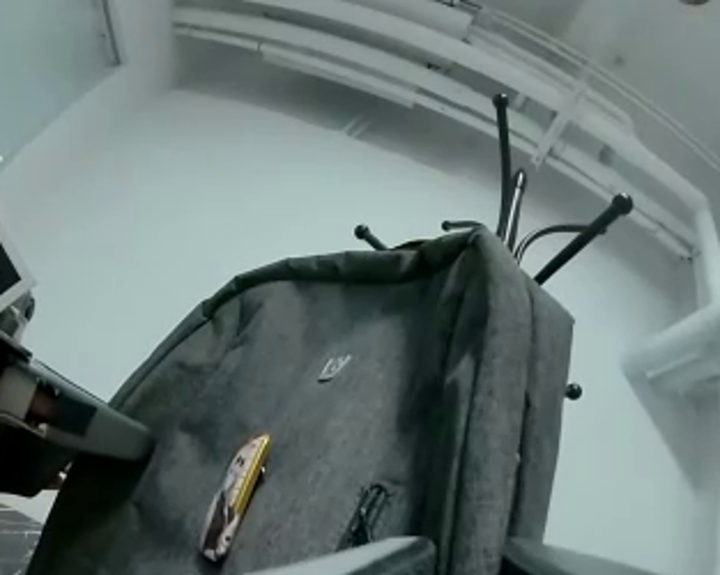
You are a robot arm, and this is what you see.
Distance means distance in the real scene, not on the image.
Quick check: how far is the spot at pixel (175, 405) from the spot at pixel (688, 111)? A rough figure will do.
approximately 8 ft

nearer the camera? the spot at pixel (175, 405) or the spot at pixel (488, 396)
the spot at pixel (488, 396)

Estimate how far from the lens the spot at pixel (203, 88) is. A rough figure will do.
approximately 6 ft

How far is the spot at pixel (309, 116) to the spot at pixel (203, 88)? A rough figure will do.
approximately 2 ft

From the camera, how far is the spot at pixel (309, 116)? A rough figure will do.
approximately 6 ft

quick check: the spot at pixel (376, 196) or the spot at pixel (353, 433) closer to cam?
the spot at pixel (353, 433)

